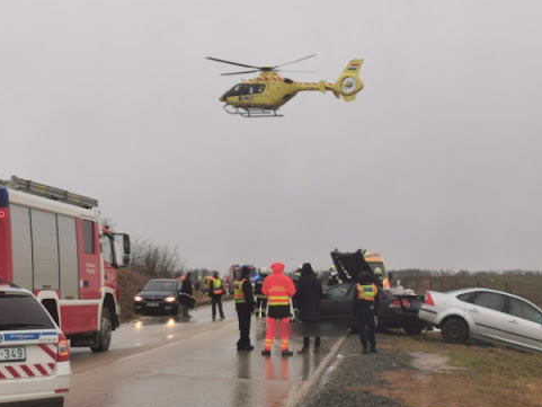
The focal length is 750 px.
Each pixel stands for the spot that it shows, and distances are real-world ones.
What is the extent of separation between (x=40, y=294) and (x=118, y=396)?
3.82m

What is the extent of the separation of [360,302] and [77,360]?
5.77m

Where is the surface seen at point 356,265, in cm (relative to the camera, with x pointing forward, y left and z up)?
(2063, -234, -170)

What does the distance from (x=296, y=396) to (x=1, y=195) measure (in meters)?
6.04

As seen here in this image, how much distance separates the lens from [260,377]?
11978 millimetres

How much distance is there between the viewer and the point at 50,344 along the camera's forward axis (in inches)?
295

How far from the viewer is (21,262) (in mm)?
12645

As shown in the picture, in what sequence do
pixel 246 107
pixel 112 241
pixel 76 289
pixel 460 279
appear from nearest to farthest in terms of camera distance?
pixel 76 289 < pixel 112 241 < pixel 246 107 < pixel 460 279

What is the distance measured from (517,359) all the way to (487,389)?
19.3ft

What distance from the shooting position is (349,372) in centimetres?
1229

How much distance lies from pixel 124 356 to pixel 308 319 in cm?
399

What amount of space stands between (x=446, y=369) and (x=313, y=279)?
4239 mm

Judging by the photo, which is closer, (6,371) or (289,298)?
(6,371)

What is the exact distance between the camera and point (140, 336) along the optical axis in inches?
805

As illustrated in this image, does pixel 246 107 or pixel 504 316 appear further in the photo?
pixel 246 107

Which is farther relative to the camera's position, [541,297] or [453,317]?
[541,297]

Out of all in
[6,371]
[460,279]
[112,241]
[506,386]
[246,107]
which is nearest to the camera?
[6,371]

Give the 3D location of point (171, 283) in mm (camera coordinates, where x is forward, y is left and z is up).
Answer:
(31925, 4231, -3413)

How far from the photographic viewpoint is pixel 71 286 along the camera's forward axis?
14679 millimetres

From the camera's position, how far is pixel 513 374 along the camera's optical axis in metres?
12.8

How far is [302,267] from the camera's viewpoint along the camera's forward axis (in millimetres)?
16060

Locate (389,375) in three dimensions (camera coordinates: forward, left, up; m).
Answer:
(11.89, -1.86, -2.71)

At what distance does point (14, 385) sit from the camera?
7073mm
